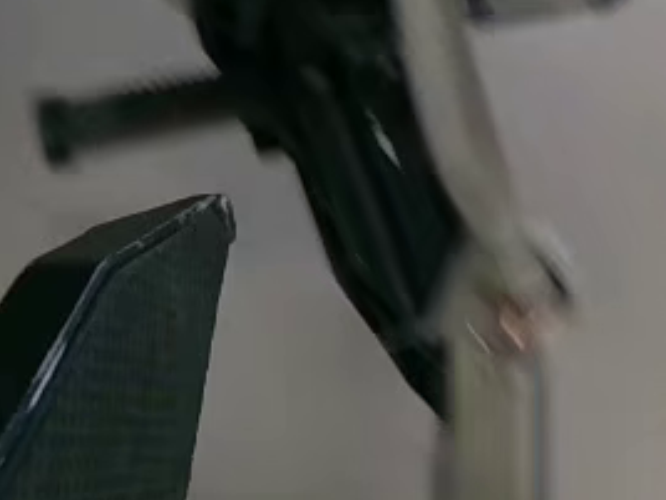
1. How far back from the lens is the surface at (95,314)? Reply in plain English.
Looking through the camera, the surface at (95,314) is about 7.7 cm away.
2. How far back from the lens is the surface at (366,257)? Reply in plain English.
Looking through the camera, the surface at (366,257) is about 17.4 cm away.
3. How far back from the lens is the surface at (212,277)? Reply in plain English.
Looking through the camera, the surface at (212,277) is about 10.3 cm away.
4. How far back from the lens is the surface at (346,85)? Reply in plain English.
Looking through the camera, the surface at (346,85) is about 17.1 cm away.
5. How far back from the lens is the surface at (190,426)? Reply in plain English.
Looking through the camera, the surface at (190,426) is about 9.6 cm away.
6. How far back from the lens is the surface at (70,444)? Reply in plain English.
Looking through the camera, the surface at (70,444) is about 7.3 cm away.
